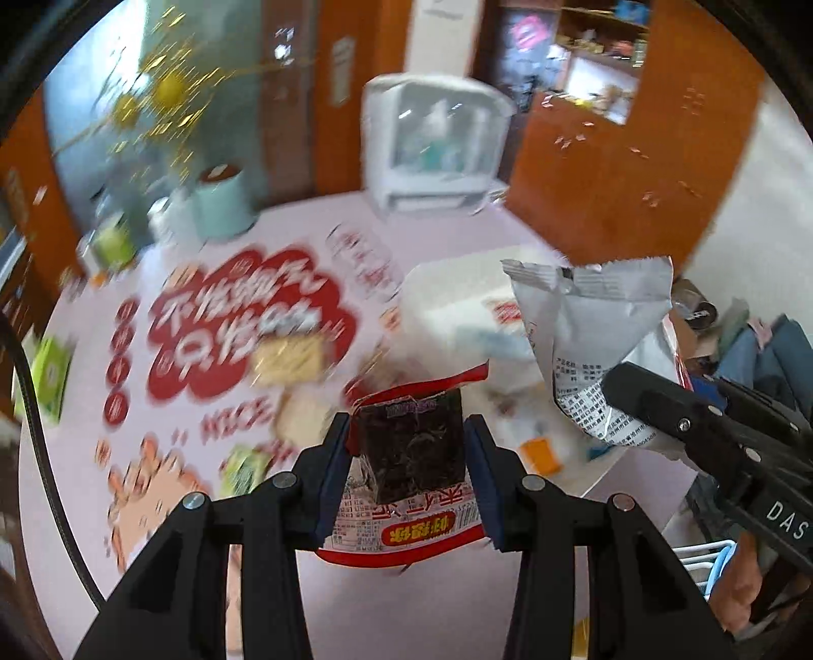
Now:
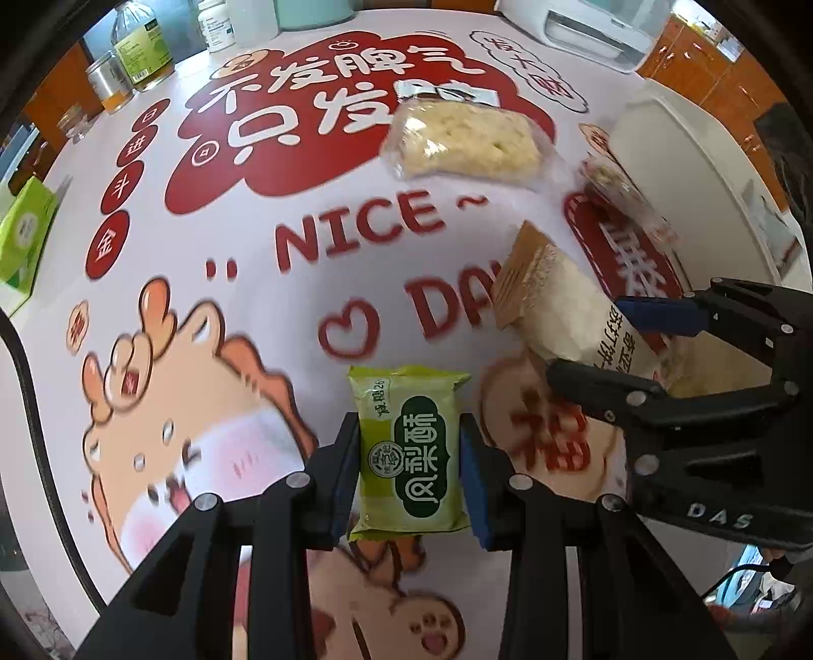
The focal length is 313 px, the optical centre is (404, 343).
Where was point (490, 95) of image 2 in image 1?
[314, 315]
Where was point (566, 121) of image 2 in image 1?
[373, 313]
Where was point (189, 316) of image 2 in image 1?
[167, 458]
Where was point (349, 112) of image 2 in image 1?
[235, 345]
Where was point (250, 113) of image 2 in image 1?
[187, 336]
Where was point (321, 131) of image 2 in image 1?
[220, 359]
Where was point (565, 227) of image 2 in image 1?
[340, 405]
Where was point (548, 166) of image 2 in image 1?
[340, 364]
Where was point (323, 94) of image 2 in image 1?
[223, 326]
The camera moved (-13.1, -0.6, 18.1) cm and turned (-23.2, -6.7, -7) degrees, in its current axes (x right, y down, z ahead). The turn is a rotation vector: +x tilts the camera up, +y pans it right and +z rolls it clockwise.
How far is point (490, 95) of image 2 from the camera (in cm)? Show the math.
In image 1: (314, 315)
Lens distortion: too large to triangulate
Depth ≈ 18.6 cm
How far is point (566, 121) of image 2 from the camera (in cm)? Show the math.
In image 1: (373, 313)
Lens distortion: too large to triangulate
Depth ≈ 20.3 cm
